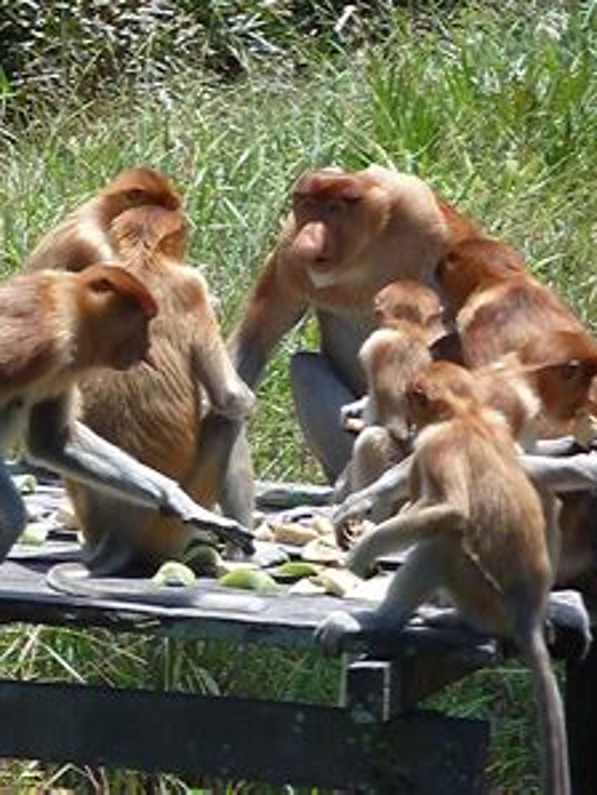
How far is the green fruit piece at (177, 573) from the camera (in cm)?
1038.6
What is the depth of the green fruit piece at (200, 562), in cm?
1069.5
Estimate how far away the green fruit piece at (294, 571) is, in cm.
1073.0
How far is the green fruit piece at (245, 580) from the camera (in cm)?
1047.8
